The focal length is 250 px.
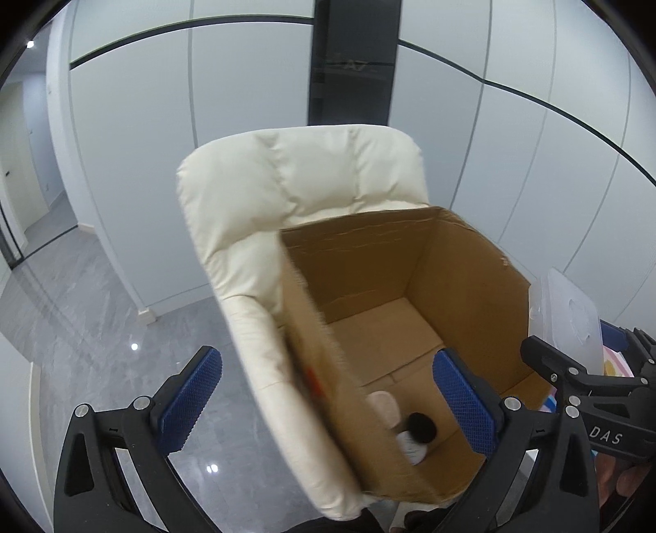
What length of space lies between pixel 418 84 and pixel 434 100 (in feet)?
0.490

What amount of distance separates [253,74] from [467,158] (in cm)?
134.6

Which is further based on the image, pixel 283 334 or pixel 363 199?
pixel 363 199

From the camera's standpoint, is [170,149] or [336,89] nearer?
[170,149]

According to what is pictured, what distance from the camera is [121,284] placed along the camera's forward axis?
999 mm

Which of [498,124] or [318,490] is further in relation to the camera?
[498,124]

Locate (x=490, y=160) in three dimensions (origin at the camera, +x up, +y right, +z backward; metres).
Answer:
(0.693, 0.982, -1.150)

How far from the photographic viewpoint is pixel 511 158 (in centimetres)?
101.9

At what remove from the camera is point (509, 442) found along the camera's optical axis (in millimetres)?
44

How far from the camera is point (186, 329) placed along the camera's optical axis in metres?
0.876

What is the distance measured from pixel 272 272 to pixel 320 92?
2.221ft

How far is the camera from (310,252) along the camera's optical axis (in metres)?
0.318

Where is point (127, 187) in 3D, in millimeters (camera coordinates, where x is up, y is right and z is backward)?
(269, -597, -547)

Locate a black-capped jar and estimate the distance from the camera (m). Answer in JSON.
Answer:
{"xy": [416, 435], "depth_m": 0.292}

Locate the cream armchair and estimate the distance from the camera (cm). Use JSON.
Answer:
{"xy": [295, 181], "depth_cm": 41.8}

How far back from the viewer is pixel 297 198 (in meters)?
0.433

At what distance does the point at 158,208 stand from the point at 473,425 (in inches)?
34.38

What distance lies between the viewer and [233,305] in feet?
1.123

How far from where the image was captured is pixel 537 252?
3.501 feet
